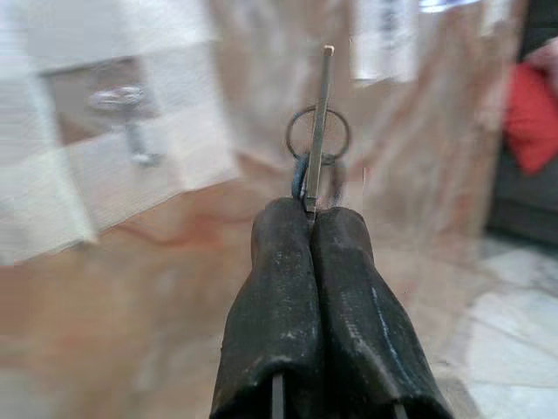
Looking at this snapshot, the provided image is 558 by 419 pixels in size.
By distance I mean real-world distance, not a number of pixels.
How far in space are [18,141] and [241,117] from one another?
0.094m

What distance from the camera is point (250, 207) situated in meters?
0.198

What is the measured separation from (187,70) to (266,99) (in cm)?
4.8

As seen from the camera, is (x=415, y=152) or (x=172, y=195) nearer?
(x=172, y=195)

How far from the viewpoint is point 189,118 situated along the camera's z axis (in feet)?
0.510

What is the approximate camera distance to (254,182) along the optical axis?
19.5 cm

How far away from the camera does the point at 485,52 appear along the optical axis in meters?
0.429

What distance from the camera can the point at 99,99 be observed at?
0.127m

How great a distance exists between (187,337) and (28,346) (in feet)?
0.245

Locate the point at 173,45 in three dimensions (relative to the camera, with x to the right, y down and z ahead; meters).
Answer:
(-0.044, -0.066, 0.142)

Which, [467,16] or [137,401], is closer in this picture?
[137,401]

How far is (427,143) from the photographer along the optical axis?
36.4cm

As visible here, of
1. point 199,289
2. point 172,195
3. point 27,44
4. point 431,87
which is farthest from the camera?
point 431,87

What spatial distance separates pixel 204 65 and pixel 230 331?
0.420ft

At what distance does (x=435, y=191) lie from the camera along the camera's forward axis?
0.416 meters

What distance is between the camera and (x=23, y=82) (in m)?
0.111

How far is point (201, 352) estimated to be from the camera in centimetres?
20.1

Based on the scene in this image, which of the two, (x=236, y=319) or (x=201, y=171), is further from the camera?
(x=201, y=171)

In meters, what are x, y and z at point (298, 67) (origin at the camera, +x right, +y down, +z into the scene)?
(0.009, -0.080, 0.198)

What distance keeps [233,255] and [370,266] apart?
0.138 m

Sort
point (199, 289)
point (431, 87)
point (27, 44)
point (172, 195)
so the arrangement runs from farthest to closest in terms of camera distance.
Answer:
1. point (431, 87)
2. point (199, 289)
3. point (172, 195)
4. point (27, 44)

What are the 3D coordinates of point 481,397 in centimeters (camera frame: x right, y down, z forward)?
(48.7, 45.8, 85.9)

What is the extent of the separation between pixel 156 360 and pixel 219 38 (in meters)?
0.159
